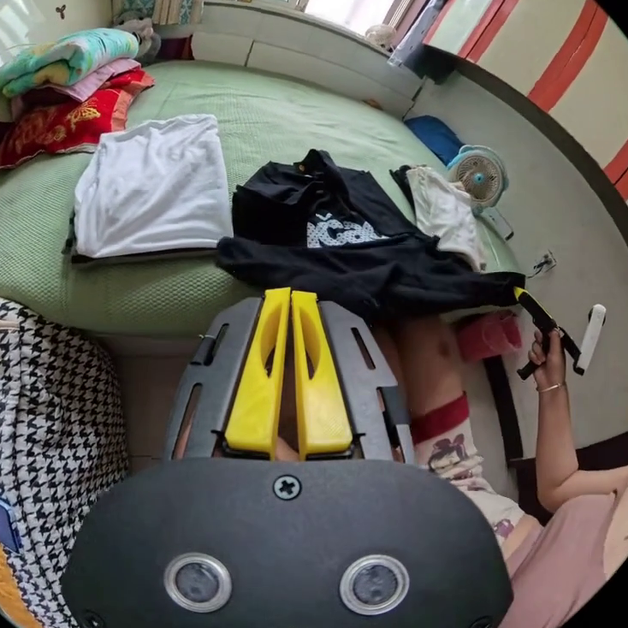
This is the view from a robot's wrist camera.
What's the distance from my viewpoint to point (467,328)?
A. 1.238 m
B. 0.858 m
A
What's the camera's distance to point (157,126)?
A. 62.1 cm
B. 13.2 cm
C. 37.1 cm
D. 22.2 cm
C
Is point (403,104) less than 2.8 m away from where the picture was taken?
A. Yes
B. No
A
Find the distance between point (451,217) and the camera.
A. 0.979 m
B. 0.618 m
B
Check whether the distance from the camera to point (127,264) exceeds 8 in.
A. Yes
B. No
A
